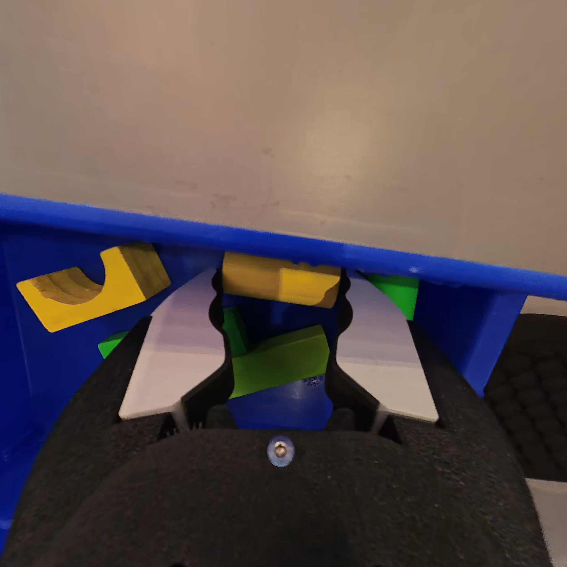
**Question:** Along the viewing direction, how far away is pixel x=260, y=267?
Options: 6.2cm | 1.7cm | 12.0cm | 3.2cm
**Answer:** 12.0cm

**Question:** What's the depth of pixel x=143, y=537 in this frame?
Options: 8.1cm | 16.9cm | 3.8cm
**Answer:** 3.8cm

**Question:** How far is pixel x=260, y=173 away from pixel x=544, y=78?
Options: 40.3cm | 15.5cm | 25.0cm
**Answer:** 15.5cm

**Question:** Depth estimate for pixel x=260, y=173, please.
Options: 13.8cm | 6.8cm | 3.4cm
**Answer:** 13.8cm

**Question:** In terms of depth, which comes first from the camera: pixel x=539, y=445 or pixel x=544, y=78?
Options: pixel x=539, y=445 | pixel x=544, y=78
**Answer:** pixel x=544, y=78

**Question:** In this photo, does pixel x=49, y=253 lie less than 40cm from the point the shot was taken from?
Options: No | Yes
**Answer:** Yes

**Question:** How much distance lies between pixel x=539, y=445 and pixel x=11, y=86, point to point?
Options: 86.1cm | 26.9cm | 39.6cm | 58.4cm
**Answer:** 39.6cm

